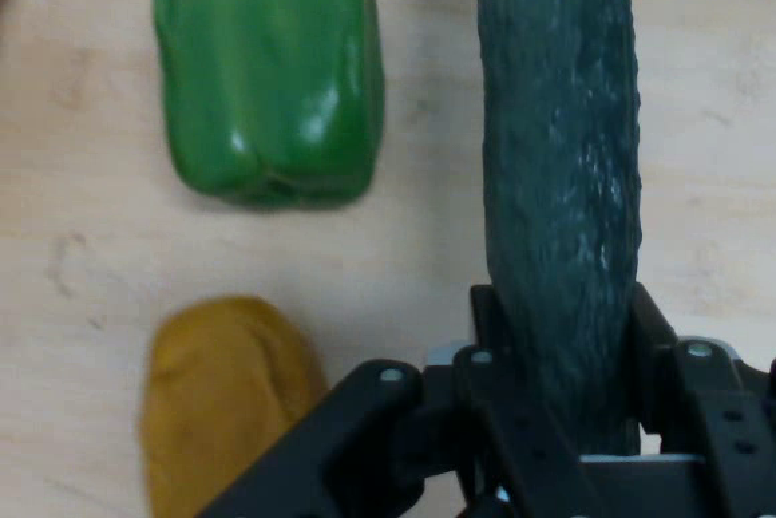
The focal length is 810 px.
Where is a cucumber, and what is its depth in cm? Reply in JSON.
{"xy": [559, 159], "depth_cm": 16.9}
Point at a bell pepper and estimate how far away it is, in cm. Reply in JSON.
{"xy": [265, 11], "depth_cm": 24.0}
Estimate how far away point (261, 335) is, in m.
0.233
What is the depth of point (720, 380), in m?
0.136
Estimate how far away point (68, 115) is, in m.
0.312
